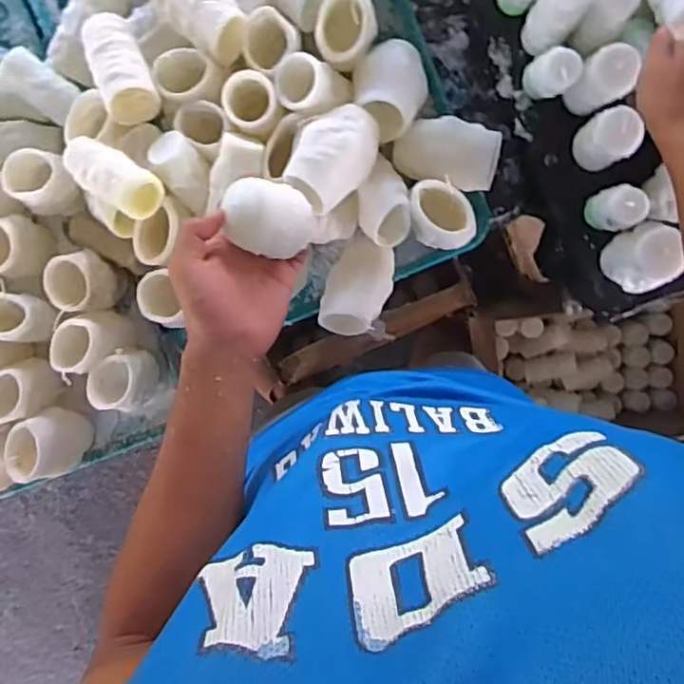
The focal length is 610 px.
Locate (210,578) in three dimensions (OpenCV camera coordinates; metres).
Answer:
(-0.079, 0.141, 0.364)

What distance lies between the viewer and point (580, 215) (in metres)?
0.707

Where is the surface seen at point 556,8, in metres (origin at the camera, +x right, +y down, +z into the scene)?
(0.208, -0.324, 0.590)

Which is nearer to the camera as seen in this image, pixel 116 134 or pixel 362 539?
pixel 362 539

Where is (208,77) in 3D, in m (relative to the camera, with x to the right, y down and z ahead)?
(-0.147, -0.292, 0.671)

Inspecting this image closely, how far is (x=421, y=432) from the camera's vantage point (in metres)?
0.464

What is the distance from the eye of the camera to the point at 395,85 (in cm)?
67.3

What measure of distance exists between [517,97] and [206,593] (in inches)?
24.06

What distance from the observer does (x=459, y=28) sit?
729mm

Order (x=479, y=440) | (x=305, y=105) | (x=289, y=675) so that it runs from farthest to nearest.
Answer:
(x=305, y=105) → (x=479, y=440) → (x=289, y=675)

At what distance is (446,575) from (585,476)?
0.092 metres

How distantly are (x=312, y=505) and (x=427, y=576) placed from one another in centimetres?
10.0

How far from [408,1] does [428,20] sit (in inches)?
1.29

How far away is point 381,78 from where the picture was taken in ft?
2.211

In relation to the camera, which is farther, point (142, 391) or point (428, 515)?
point (142, 391)

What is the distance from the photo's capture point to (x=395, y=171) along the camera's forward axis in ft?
2.303

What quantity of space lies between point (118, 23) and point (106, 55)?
1.82 inches

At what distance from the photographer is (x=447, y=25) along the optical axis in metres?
0.730

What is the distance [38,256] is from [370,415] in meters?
0.517

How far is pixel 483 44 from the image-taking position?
0.720 meters

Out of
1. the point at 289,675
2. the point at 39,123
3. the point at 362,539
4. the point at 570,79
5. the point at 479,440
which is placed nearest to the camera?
the point at 289,675

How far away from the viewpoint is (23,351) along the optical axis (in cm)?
79.6

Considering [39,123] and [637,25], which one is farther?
[39,123]
